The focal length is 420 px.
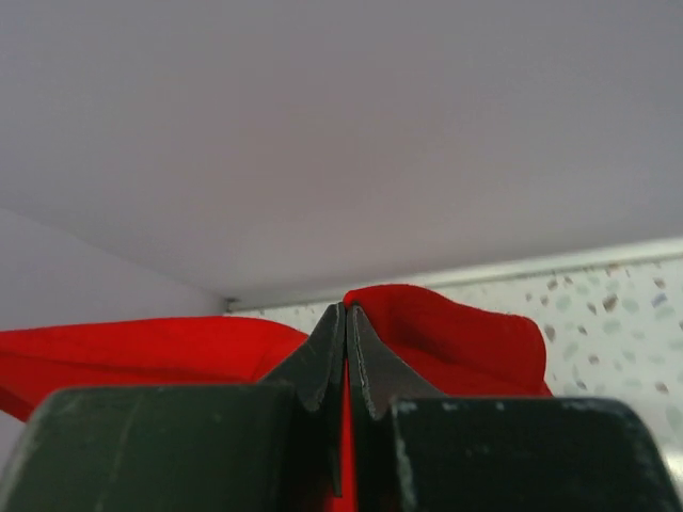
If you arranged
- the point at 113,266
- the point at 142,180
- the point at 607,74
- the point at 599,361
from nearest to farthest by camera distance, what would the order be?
the point at 607,74 < the point at 599,361 < the point at 142,180 < the point at 113,266

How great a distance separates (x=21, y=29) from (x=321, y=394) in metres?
0.42

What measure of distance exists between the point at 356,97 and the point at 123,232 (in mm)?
526

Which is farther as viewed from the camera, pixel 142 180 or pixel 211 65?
pixel 142 180

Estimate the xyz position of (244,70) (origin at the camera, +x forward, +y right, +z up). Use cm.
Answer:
(34.0, -8.6, 15.6)

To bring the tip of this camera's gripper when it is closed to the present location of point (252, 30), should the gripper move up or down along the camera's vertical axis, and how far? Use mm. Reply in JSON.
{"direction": "up", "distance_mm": 187}

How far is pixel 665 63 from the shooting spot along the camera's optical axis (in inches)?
11.11

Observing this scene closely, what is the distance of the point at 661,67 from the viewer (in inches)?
11.22

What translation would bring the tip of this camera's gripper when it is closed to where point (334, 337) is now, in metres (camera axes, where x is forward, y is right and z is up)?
(-0.041, -0.003, -0.001)

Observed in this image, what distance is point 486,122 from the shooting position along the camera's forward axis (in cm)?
35.5

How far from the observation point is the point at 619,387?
444 millimetres

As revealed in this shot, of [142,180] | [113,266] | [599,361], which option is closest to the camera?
[599,361]

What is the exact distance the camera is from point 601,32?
10.57 inches

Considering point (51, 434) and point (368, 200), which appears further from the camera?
point (368, 200)

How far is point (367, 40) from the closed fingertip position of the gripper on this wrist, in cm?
23.2

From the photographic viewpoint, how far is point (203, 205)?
0.57 meters

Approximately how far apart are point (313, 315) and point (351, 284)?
0.09m

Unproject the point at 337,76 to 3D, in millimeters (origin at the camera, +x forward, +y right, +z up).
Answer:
(333, -10, 148)

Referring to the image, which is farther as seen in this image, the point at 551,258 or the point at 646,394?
the point at 551,258

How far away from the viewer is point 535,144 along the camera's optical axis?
372 millimetres

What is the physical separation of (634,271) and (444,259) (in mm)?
235

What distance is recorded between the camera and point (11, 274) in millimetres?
684

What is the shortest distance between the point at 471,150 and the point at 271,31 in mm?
202

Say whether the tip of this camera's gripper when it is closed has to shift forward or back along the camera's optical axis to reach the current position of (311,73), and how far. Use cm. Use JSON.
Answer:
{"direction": "forward", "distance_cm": 18.4}

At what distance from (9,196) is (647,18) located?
806mm

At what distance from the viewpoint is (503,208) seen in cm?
47.2

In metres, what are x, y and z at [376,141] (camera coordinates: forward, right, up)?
(0.398, 0.025, 0.115)
